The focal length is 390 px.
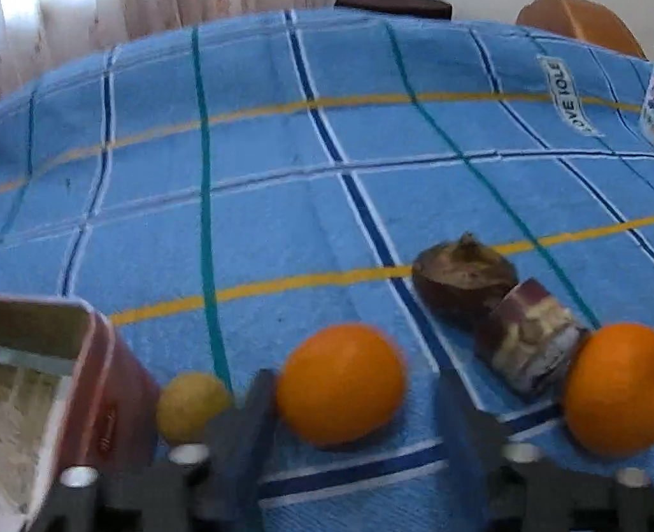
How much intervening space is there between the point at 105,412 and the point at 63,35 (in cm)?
114.8

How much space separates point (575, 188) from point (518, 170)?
41mm

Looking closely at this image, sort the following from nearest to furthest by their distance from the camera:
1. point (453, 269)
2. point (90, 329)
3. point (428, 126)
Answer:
point (90, 329), point (453, 269), point (428, 126)

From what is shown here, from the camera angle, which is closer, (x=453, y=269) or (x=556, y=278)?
(x=453, y=269)

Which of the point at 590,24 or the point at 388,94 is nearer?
the point at 388,94

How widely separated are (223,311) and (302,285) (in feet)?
0.11

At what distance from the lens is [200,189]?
0.21 m

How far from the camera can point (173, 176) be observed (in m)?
0.22

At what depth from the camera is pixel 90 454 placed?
80mm

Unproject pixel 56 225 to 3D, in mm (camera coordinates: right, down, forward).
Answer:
(-170, -27, 200)

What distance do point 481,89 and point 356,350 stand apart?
0.27 meters

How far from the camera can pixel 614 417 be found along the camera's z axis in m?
0.09

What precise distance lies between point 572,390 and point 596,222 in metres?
0.13

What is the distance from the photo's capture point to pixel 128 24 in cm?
93.7

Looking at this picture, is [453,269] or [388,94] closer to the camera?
[453,269]

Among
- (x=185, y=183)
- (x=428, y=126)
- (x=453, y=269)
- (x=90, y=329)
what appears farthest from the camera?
(x=428, y=126)

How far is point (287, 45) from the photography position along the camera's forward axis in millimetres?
266

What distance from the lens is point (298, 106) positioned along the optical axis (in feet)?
0.86

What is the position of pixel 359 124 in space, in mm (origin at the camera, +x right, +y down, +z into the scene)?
(21, -95, 250)

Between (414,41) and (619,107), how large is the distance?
0.23m

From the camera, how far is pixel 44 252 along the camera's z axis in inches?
7.22

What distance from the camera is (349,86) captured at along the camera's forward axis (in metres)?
0.27

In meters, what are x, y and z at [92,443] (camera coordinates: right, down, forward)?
(-0.063, 0.046, 0.082)
